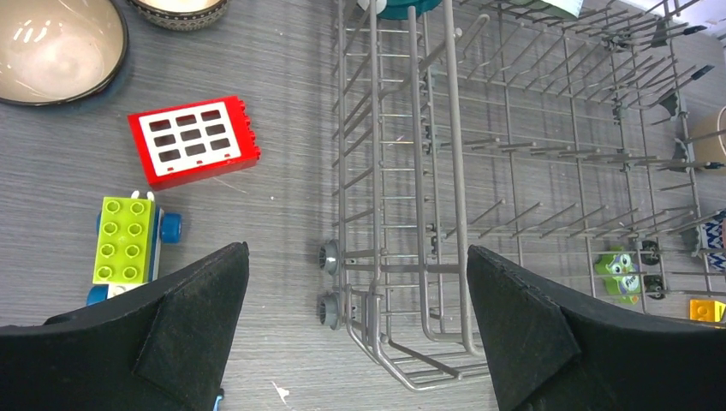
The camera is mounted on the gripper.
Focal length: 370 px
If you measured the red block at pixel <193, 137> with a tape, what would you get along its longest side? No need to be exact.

96 mm

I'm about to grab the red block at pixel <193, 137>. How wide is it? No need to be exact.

68 mm

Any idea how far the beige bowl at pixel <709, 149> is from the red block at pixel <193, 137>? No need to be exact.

727 mm

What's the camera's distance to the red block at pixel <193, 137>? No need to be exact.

331 mm

